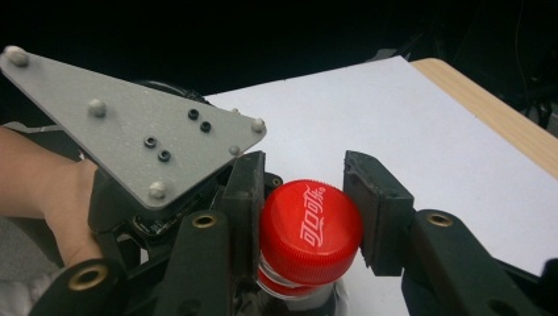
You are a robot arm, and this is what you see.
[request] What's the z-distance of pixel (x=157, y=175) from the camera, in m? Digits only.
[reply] 0.103
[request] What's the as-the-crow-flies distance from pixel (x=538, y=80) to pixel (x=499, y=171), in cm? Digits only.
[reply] 147.3
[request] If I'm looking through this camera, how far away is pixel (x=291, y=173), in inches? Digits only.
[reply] 14.5
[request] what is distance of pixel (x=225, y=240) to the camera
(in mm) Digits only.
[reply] 62
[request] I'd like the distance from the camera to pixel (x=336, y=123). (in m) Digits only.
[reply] 0.433
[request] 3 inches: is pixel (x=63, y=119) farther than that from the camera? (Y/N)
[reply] Y.
